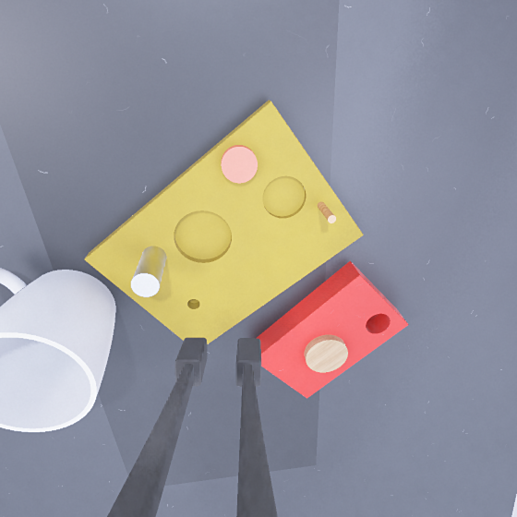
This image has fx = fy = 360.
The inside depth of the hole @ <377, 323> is 0.020m.
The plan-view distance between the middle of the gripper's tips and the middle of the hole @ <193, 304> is 0.085m.
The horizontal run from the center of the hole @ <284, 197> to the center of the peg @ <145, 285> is 0.111m.
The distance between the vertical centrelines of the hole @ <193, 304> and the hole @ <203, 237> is 0.063m.
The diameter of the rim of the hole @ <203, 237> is 0.045m.
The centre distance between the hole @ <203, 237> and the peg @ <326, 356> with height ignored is 0.154m.
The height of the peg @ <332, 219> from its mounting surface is 0.029m.
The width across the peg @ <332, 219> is 0.006m.
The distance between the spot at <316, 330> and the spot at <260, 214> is 0.118m.
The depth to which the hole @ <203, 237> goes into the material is 0.006m.
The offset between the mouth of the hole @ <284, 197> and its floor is 0.004m.
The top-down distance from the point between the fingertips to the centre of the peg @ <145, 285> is 0.062m.
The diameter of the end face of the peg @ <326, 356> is 0.039m.
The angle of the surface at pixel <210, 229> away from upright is 90 deg.
